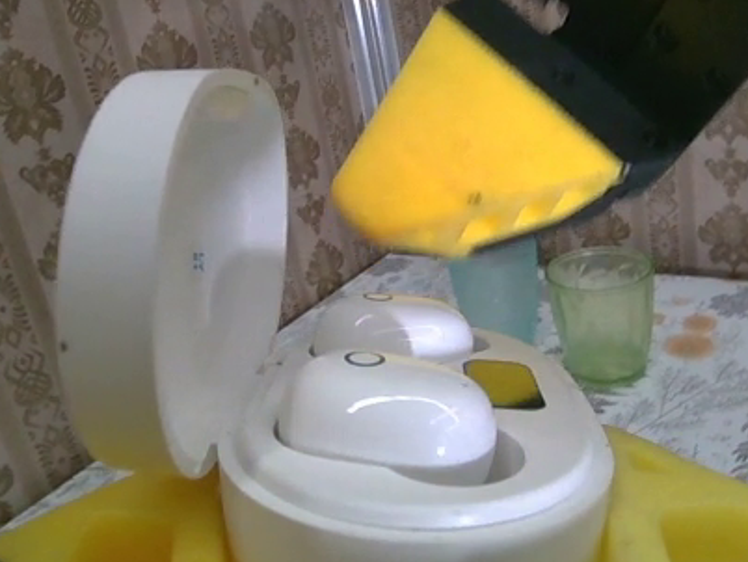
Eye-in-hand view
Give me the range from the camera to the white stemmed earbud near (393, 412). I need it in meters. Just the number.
0.064
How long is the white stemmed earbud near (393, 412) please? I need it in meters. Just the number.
0.019
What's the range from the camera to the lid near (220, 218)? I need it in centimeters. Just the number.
8.2
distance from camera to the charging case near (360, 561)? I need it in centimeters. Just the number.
5.6
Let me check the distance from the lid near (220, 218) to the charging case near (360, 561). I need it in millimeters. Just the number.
41
